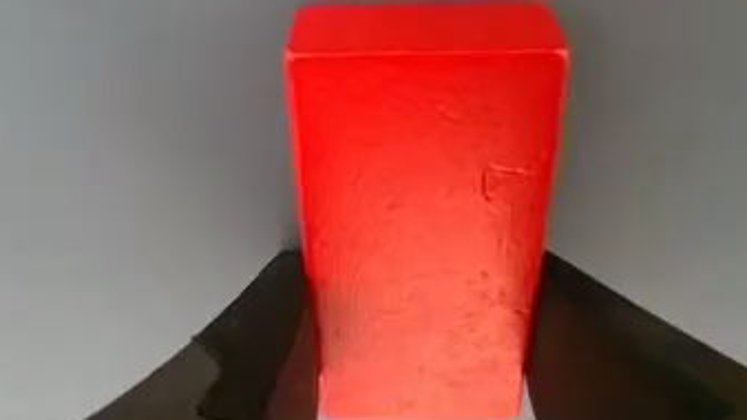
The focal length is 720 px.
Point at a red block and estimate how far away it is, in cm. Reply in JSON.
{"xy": [427, 82], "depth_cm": 7.9}
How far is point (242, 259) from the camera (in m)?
0.109
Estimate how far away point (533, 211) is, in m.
0.087
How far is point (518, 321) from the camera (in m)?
0.096
